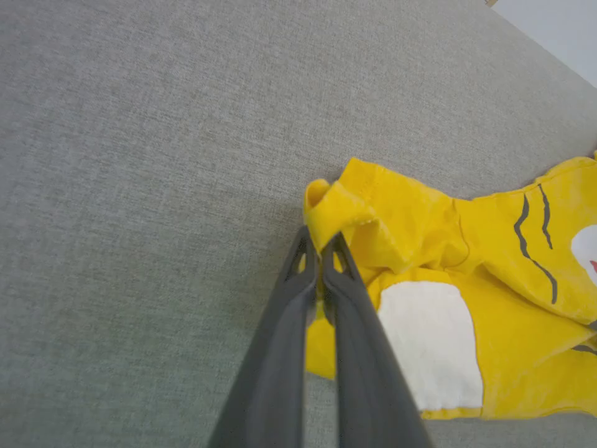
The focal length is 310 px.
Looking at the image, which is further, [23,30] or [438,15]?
[438,15]

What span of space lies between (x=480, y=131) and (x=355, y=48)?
4.47 inches

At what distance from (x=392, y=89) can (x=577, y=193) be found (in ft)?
0.603

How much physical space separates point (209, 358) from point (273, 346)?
79mm

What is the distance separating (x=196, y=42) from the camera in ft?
0.504

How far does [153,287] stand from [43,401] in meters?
0.053

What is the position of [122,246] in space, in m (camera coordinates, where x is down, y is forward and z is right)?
(0.009, 0.124, -0.071)

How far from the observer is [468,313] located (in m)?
0.161

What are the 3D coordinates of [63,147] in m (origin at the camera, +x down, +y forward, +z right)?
(-0.032, 0.123, -0.096)

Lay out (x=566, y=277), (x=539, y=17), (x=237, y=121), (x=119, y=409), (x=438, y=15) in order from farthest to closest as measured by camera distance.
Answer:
(x=539, y=17) → (x=438, y=15) → (x=566, y=277) → (x=237, y=121) → (x=119, y=409)

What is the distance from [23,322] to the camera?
0.109 m

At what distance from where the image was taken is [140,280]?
0.124 m

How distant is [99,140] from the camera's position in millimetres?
128

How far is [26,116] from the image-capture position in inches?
4.77

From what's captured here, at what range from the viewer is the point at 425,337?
143 millimetres

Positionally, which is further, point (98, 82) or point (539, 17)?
point (539, 17)

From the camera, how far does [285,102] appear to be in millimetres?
164

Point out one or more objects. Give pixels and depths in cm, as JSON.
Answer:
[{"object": "garment", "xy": [470, 214], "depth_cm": 18.0}]
